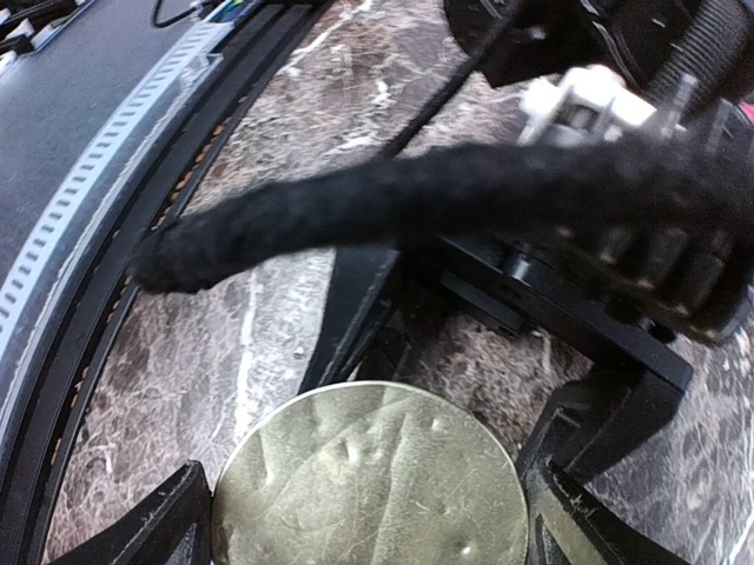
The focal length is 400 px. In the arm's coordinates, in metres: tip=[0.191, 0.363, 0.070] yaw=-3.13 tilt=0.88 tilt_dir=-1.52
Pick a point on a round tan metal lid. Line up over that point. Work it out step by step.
Round tan metal lid: pixel (362, 473)
Where the gripper would land: (367, 487)
Gap right in the image ≈ -0.001 m
Gap up in the image ≈ 0.004 m
Image right, in the arm's axes = (cos(yaw), sin(yaw)) = (cos(-3.13), sin(-3.13)) = (-1.000, -0.012)
Image up, in the arm's axes = (-sin(yaw), cos(yaw)) = (0.012, -1.000)
Move = gap right · image right + gap up · image up = -0.001 · (-1.000, -0.012) + 0.004 · (0.012, -1.000) = (0.001, -0.004) m
Goal = tip + move = (0.191, 0.363) + (0.001, -0.004) = (0.192, 0.359) m
Length of the move = √(0.001² + (-0.004)²) = 0.004 m
Lined up already (within 0.02 m)? 0.004 < 0.02, so yes
